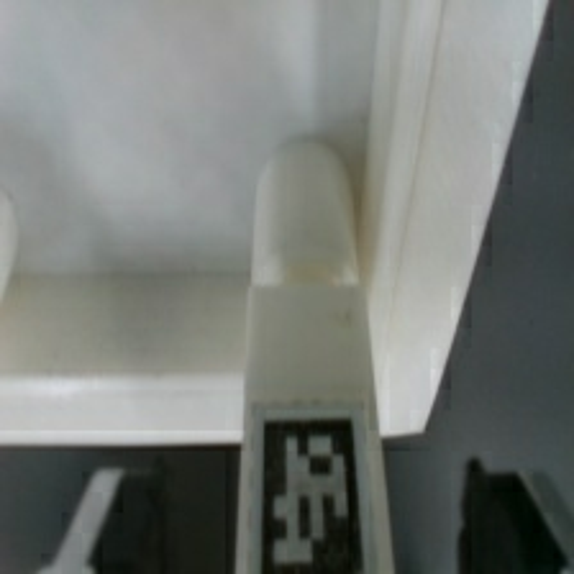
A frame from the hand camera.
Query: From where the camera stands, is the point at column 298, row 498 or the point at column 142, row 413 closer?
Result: the point at column 298, row 498
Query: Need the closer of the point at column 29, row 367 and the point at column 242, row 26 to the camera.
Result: the point at column 242, row 26
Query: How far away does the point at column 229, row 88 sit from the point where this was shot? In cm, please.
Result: 11.9 cm
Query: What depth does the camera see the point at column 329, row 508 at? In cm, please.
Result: 8.5 cm
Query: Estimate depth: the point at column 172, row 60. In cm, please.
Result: 11.5 cm
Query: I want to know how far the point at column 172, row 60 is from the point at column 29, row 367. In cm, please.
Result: 8.0 cm
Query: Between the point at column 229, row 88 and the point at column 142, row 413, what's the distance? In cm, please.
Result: 7.5 cm
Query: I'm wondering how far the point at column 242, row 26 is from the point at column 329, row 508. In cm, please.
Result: 7.4 cm
